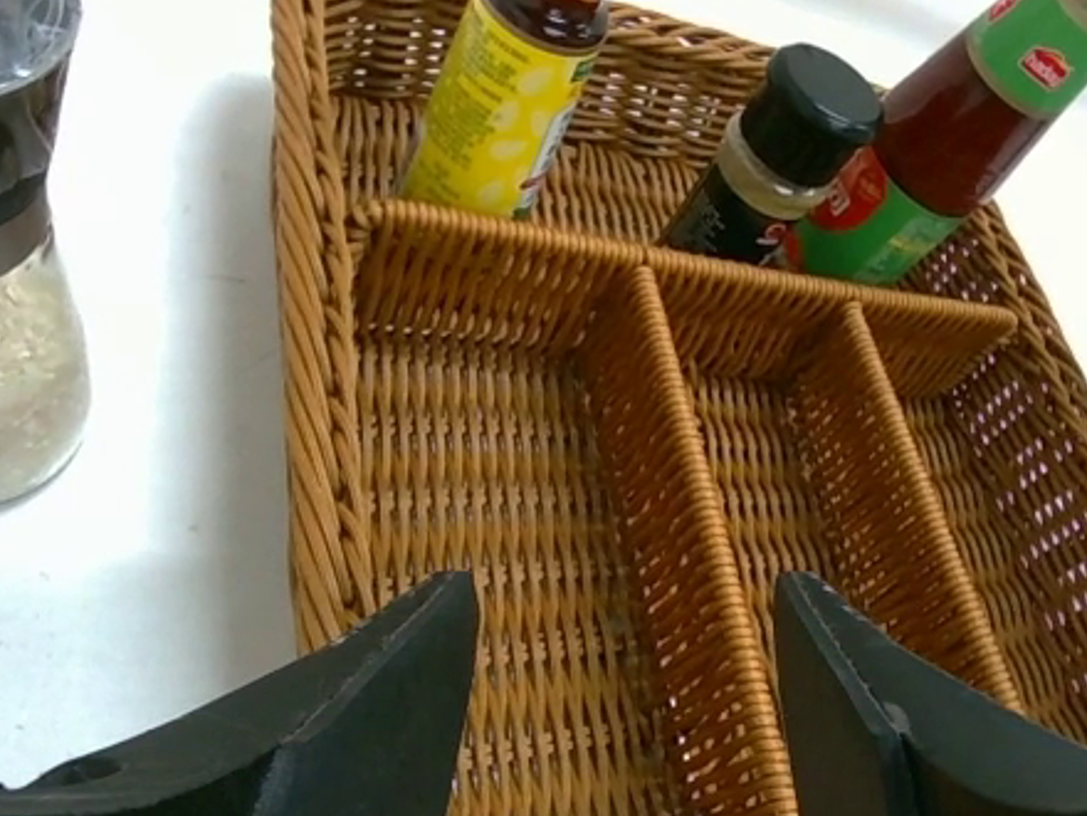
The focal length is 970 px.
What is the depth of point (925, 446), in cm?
39.6
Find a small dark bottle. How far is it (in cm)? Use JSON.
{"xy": [529, 38], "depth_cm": 25.1}
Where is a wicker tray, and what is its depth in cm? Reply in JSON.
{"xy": [562, 409], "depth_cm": 32.5}
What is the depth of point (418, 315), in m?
0.298
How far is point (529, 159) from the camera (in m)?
0.283
